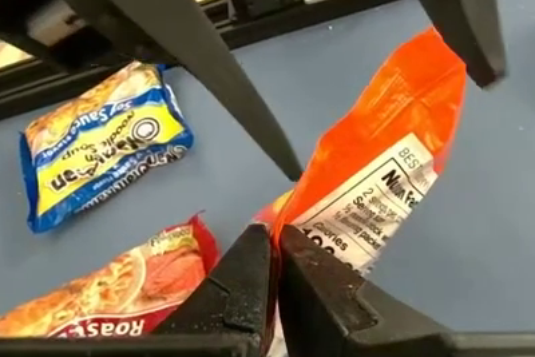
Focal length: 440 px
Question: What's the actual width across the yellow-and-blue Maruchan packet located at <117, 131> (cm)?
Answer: 12 centimeters

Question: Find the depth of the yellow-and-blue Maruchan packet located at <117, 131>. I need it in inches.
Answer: 13 inches

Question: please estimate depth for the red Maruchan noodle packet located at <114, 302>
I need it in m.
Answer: 0.21 meters

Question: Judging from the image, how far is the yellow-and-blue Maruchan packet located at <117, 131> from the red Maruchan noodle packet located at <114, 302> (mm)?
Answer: 149 millimeters

